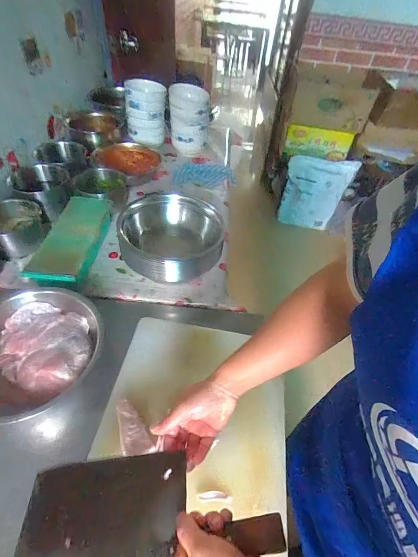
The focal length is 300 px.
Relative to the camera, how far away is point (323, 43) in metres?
1.842

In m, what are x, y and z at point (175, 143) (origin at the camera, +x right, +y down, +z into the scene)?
(-0.130, -0.528, 1.164)

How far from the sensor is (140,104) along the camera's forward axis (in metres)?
1.110

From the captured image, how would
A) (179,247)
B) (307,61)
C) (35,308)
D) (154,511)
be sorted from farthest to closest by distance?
(307,61) → (179,247) → (35,308) → (154,511)

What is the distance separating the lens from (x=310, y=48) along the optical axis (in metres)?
1.849

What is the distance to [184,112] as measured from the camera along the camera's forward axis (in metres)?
1.094

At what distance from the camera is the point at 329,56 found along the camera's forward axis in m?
1.846

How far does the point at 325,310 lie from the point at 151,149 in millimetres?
1013

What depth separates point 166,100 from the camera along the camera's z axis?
109.8cm

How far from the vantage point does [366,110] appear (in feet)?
6.142

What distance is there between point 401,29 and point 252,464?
256.7 cm

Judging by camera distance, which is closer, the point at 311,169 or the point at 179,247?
the point at 179,247

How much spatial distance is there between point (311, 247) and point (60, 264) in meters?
1.771

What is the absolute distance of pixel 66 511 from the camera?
367 millimetres

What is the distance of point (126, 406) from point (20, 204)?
0.630 metres

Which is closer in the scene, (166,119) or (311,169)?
(166,119)

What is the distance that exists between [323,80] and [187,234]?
190.8 cm

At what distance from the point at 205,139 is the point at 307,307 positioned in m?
1.070

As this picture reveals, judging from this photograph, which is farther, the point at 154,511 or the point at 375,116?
the point at 375,116

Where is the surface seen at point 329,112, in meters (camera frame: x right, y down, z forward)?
(0.819, -1.131, 2.019)

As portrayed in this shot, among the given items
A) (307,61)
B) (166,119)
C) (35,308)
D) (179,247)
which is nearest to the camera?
(35,308)

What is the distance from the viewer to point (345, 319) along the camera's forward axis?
15.08 inches

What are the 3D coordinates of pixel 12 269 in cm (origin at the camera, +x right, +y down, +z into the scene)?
(-47.7, -2.1, 72.1)
